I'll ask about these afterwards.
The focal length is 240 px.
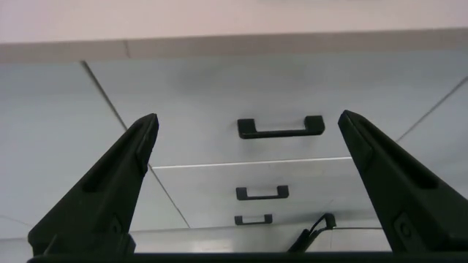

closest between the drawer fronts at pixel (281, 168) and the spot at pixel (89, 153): the spot at pixel (89, 153)
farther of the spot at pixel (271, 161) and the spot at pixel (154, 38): the spot at pixel (271, 161)
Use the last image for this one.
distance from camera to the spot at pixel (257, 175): 16.6 inches
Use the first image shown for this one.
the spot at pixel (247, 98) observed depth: 10.1 inches
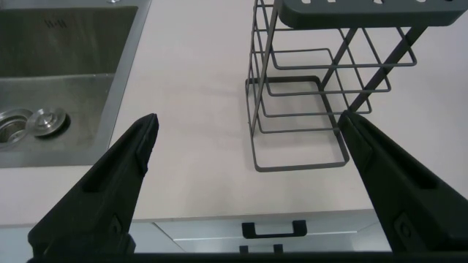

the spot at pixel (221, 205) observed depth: 10.8 inches
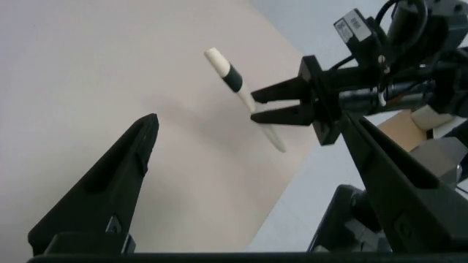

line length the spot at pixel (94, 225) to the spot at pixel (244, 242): 14.4 inches
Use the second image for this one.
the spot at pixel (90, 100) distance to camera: 23.3 inches
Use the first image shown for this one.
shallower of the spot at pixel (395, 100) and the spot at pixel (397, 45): the spot at pixel (397, 45)
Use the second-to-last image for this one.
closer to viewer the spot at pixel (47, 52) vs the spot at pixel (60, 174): the spot at pixel (60, 174)
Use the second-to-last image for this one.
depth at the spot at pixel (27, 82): 24.4 inches
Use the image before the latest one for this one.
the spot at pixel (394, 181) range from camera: 3.4 inches
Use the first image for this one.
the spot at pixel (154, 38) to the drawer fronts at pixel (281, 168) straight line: 11.7 inches
